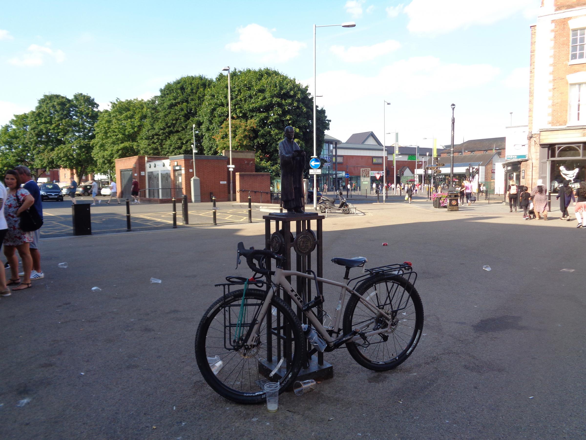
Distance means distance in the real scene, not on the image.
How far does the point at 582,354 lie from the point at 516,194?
22.2m

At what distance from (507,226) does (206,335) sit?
15.3 metres

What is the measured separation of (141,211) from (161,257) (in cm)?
1514

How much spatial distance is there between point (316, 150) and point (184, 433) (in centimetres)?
3055

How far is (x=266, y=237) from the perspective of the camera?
4059mm

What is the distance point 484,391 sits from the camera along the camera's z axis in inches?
142

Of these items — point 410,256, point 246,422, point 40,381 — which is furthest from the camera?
point 410,256

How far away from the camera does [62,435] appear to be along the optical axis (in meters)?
3.01

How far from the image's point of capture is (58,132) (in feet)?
208

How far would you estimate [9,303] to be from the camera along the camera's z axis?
6266 millimetres

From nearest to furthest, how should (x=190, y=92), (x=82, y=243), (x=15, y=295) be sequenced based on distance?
1. (x=15, y=295)
2. (x=82, y=243)
3. (x=190, y=92)

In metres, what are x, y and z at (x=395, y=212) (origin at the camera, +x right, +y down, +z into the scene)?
(5.62, -0.44, 24.94)

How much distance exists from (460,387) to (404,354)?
59cm

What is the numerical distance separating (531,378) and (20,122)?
2969 inches

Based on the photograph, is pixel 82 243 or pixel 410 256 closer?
pixel 410 256

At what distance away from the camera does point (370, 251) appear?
1048cm

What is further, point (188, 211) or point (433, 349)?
point (188, 211)

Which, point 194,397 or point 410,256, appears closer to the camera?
point 194,397

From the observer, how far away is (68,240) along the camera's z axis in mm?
13367

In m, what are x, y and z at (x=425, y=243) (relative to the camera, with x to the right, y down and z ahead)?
(3.49, 0.61, 11.95)

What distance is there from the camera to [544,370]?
3998 mm

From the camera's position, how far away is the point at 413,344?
4242 millimetres

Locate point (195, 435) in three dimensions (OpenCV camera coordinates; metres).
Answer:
(-0.64, 1.41, 2.97)
